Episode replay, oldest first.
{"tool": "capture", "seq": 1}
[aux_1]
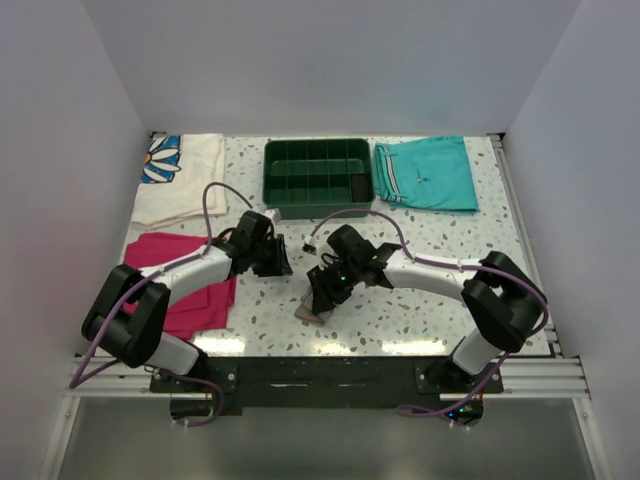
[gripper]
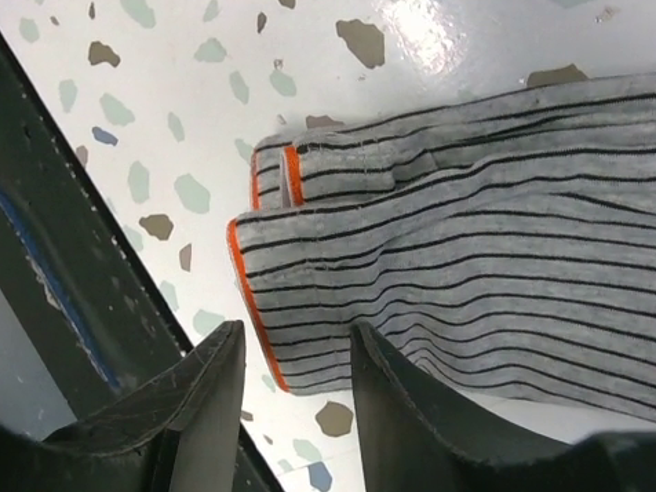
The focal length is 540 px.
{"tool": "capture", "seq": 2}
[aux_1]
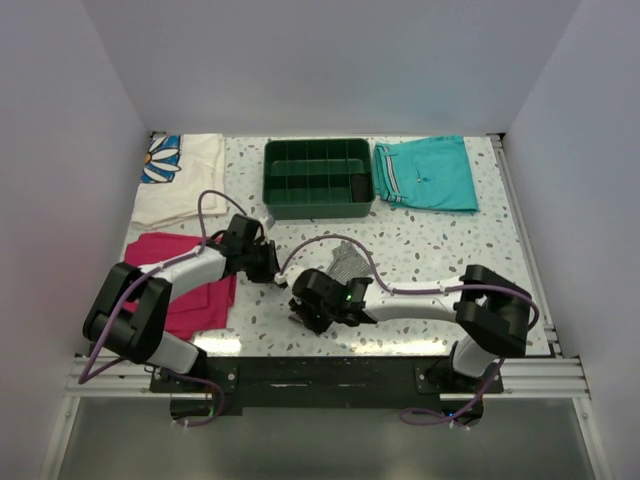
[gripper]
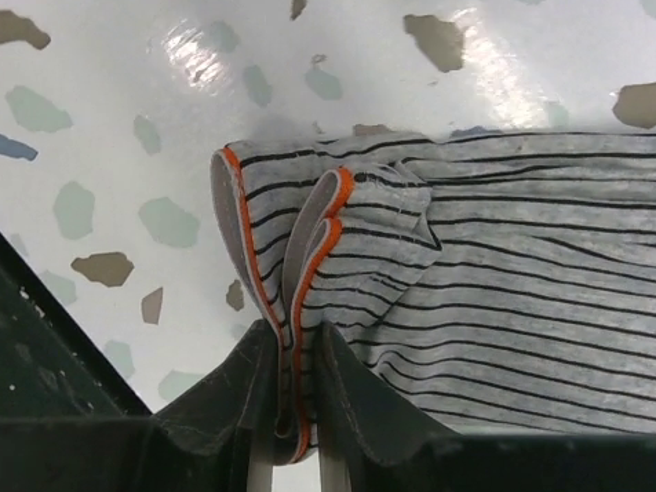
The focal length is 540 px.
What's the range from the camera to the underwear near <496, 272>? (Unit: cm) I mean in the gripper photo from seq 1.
approximately 14.9 centimeters
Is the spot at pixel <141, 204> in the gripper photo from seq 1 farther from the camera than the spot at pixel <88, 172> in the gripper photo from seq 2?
yes
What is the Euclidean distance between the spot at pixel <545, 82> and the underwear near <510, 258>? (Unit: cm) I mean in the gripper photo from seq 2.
approximately 4.8 centimeters
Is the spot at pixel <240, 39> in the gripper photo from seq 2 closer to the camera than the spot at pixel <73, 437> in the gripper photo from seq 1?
no
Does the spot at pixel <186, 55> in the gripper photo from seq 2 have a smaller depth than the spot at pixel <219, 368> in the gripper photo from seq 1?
no
